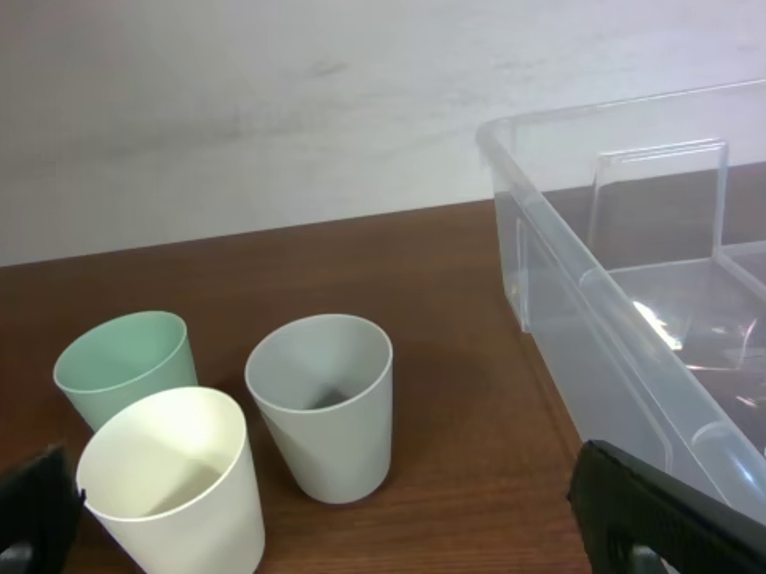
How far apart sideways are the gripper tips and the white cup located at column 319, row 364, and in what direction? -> Left 0.2in.
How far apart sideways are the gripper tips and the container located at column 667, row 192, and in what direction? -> Right 10.3in.
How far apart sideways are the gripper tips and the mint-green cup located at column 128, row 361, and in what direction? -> Left 5.3in.
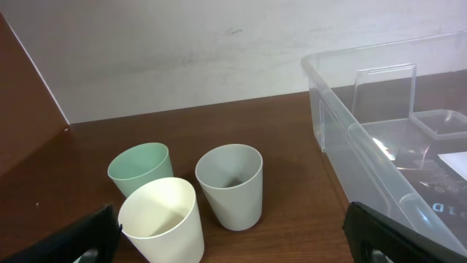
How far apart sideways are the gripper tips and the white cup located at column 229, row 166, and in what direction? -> Left 0.2in.
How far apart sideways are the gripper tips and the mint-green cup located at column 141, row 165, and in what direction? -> Left 5.3in.
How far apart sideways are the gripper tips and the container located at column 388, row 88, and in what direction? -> Right 10.2in.
